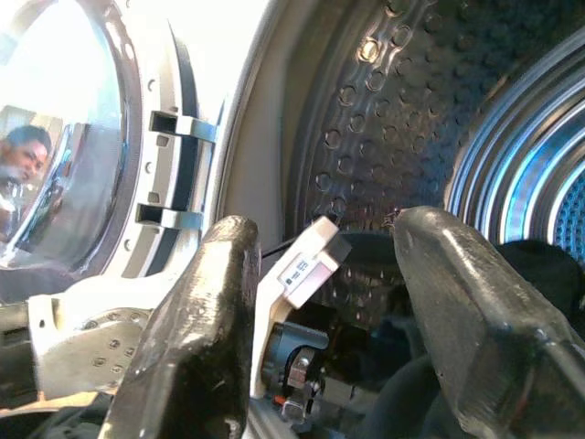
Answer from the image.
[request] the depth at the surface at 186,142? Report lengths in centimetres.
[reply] I'd estimate 30.2 cm.
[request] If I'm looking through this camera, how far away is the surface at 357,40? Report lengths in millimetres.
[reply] The surface at 357,40 sits about 386 mm away.
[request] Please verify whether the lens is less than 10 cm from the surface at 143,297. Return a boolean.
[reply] false
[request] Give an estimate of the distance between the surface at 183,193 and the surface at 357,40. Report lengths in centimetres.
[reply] I'd say 24.2 cm.
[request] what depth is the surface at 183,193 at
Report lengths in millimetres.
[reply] Roughly 309 mm.
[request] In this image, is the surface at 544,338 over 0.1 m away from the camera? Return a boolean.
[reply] false
